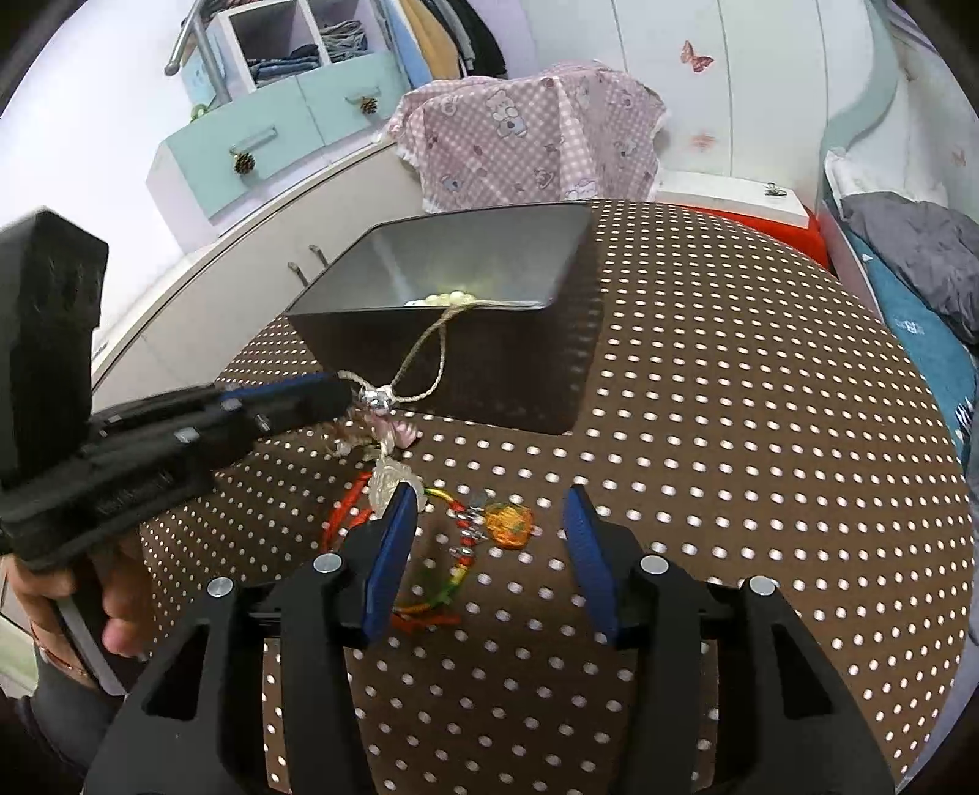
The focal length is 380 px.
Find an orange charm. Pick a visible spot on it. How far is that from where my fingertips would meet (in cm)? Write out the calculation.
Where the fingertips would meet: pixel (490, 505), depth ≈ 12.9 cm
Orange charm: pixel (507, 522), depth ≈ 13.5 cm
Forward = object depth - fingertip depth = 13.5 - 12.9 = 0.6 cm
Right of the fingertips ≈ 0.6 cm
Down from the fingertips ≈ 0.8 cm
Straight-line distance = sqrt(forward^2 + right^2 + down^2) = sqrt(0.6^2 + 0.6^2 + 0.8^2) = 1.2 cm
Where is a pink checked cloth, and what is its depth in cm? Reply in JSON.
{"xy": [539, 134], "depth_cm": 70.6}
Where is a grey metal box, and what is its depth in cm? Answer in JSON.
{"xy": [366, 269], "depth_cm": 22.2}
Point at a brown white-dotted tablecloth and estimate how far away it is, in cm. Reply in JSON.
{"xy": [734, 459], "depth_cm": 13.1}
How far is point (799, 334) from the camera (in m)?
0.159
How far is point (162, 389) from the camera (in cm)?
52.3
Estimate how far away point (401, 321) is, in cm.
14.3
